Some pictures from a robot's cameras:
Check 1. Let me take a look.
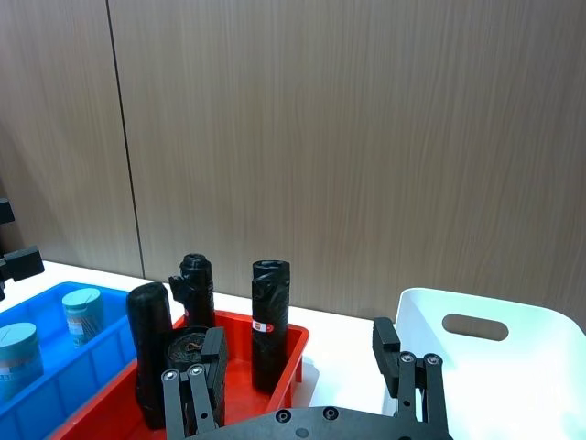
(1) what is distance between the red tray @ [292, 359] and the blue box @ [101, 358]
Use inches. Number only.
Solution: 9.6
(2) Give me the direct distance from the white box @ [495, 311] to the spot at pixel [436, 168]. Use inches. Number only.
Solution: 8.1
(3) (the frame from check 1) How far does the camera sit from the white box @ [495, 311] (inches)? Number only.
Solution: 18.1
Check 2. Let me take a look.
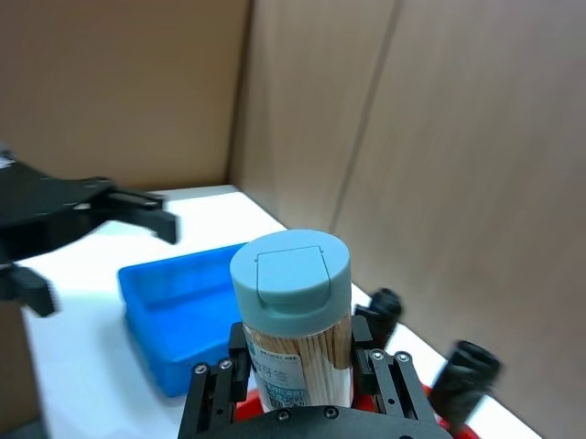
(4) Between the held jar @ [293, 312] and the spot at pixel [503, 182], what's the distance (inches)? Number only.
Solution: 17.5
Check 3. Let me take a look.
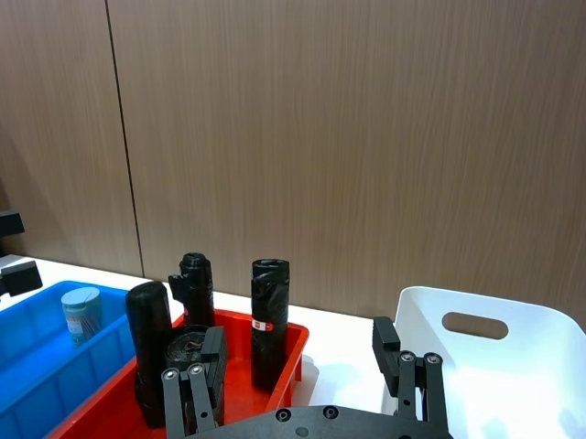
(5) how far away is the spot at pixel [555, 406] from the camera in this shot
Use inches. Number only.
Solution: 16.4
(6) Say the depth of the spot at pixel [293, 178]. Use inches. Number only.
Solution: 23.1
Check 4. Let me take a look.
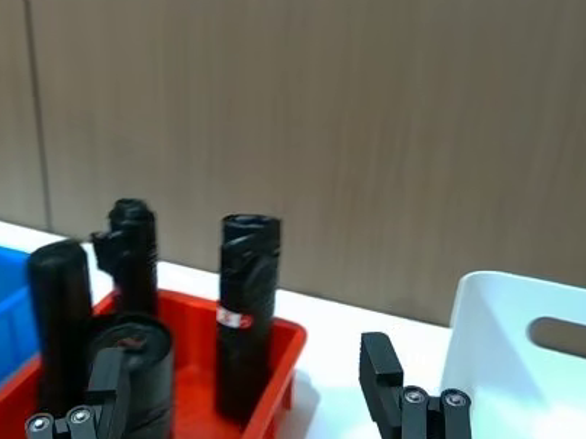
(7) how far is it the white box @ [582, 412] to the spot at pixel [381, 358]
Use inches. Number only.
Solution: 16.7
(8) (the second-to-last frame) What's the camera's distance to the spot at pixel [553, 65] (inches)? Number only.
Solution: 17.2
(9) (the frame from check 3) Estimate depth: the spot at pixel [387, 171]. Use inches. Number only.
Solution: 21.2
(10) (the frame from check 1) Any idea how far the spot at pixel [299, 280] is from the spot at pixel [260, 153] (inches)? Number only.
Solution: 9.0
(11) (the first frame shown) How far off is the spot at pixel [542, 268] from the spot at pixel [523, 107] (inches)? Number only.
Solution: 9.0
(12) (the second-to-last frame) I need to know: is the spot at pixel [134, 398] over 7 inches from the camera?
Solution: Yes.
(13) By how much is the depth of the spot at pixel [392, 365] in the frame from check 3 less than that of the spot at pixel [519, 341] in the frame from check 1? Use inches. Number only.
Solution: 12.4
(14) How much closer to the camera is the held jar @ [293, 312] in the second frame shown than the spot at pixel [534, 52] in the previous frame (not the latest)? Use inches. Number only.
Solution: 12.5
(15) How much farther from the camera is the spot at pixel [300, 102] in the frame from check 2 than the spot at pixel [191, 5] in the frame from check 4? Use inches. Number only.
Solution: 6.5
